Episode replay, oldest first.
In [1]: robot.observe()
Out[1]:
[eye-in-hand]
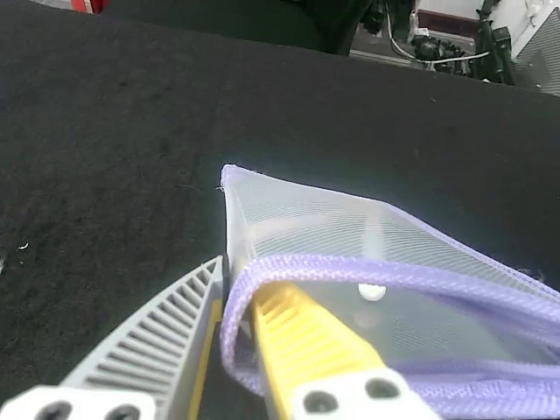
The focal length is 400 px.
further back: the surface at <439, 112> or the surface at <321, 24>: The surface at <321, 24>.
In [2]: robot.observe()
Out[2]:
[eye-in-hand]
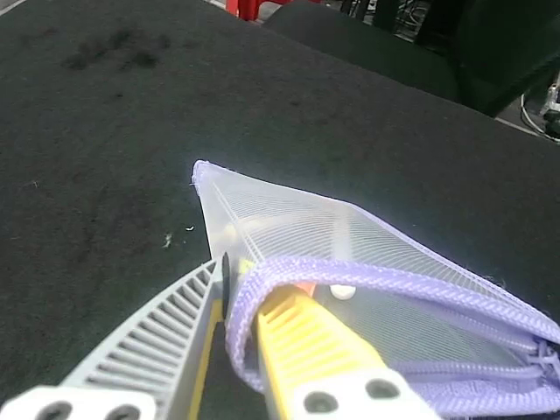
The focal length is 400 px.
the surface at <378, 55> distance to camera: 689 millimeters.
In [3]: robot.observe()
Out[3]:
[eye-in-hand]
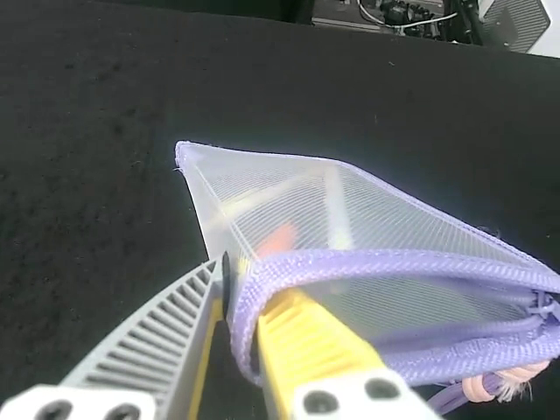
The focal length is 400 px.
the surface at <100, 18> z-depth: 345 millimeters.
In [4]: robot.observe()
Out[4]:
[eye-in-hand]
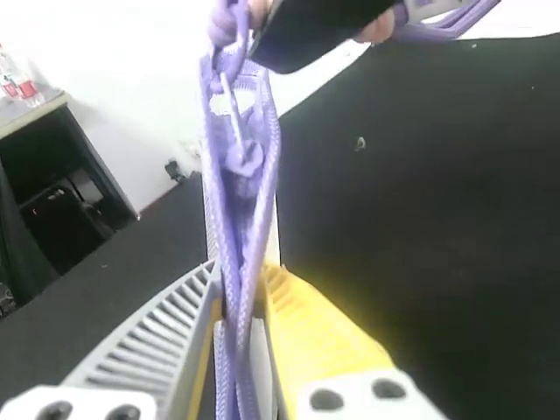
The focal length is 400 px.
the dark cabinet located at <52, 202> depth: 1686 millimeters.
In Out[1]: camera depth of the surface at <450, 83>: 375 millimeters.
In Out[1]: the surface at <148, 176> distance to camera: 297 millimeters.
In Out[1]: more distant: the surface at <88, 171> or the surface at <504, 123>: The surface at <504, 123>.
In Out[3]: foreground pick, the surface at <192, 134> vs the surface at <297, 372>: The surface at <297, 372>.
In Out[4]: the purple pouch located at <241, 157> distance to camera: 125 millimeters.
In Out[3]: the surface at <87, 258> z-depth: 254 millimeters.
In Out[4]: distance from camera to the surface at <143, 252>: 456 millimeters.
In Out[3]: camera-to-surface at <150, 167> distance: 288 millimeters.
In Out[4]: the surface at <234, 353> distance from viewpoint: 117 millimeters.
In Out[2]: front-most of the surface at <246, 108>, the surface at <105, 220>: The surface at <105, 220>.
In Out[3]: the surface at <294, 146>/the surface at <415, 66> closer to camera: The surface at <294, 146>.
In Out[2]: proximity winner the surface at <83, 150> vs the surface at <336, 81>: The surface at <83, 150>.
